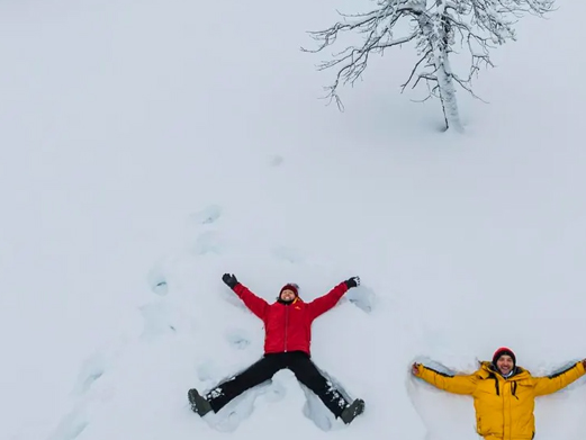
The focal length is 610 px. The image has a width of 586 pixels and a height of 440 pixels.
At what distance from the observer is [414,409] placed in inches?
257

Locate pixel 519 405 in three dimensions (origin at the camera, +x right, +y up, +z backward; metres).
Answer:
(2.37, -1.95, -6.13)

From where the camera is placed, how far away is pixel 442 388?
653 cm

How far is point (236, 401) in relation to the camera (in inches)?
266

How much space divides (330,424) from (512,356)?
210cm

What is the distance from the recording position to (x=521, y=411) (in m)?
6.11

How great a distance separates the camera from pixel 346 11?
14985 mm

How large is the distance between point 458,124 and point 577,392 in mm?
5216

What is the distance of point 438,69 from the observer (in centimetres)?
970

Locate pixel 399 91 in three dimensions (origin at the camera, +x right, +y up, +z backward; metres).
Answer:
(2.05, 2.45, -11.72)

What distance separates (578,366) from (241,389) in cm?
376

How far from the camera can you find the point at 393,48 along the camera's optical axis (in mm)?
12959

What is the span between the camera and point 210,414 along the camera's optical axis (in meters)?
6.64

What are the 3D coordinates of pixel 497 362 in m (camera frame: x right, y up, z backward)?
(2.21, -1.54, -6.37)

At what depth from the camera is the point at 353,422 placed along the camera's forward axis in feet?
21.1

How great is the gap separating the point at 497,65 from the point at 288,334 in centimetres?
789
